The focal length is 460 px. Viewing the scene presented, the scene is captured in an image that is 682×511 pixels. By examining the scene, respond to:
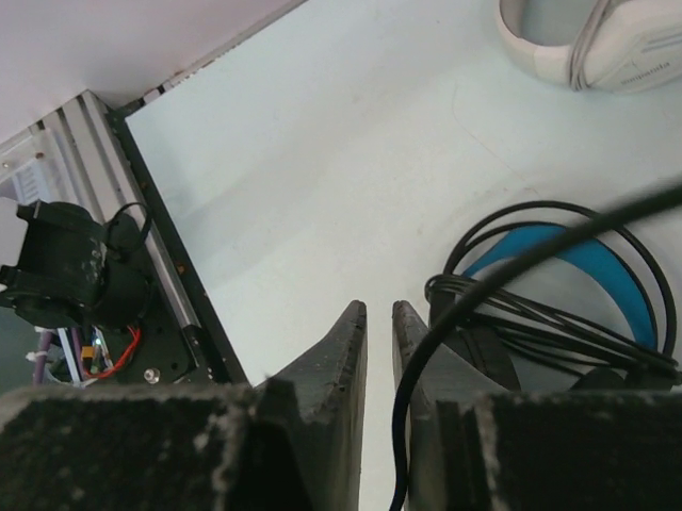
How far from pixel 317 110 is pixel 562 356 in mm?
348

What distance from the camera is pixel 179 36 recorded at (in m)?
0.615

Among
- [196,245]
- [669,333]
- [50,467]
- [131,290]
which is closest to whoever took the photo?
[50,467]

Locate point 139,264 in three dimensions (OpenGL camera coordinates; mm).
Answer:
(-202, -9, -479)

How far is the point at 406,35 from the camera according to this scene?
0.506 metres

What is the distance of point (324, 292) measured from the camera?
0.427 meters

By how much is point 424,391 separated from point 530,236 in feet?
1.013

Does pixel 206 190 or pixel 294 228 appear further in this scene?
pixel 206 190

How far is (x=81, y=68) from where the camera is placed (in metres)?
0.592

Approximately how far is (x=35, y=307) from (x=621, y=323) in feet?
1.463

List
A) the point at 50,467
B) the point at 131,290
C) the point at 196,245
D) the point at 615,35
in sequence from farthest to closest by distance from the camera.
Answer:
the point at 196,245, the point at 131,290, the point at 615,35, the point at 50,467

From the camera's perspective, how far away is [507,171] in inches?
16.44

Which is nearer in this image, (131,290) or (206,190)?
(131,290)

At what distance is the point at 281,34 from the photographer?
55.8 centimetres

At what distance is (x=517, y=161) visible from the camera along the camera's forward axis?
0.418 m

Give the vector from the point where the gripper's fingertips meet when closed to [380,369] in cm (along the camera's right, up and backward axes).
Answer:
(2.2, -7.9, -23.9)

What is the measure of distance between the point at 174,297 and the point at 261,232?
10.5 cm

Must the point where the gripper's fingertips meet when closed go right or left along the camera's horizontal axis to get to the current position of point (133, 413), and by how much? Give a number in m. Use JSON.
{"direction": "left", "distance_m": 0.027}

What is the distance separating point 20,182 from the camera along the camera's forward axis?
58.4 cm

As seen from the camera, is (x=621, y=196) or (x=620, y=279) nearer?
(x=620, y=279)

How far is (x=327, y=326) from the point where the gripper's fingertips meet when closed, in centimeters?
27.1

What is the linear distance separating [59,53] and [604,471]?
0.690 metres

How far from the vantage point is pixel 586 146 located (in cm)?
40.4

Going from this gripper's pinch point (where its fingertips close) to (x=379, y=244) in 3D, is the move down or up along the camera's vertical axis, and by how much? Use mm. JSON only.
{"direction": "up", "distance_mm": 29}

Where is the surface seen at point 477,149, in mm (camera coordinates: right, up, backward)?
(133, 103, -434)

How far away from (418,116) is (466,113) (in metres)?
0.048

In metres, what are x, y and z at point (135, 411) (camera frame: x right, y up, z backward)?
(-0.015, -0.012, -0.035)
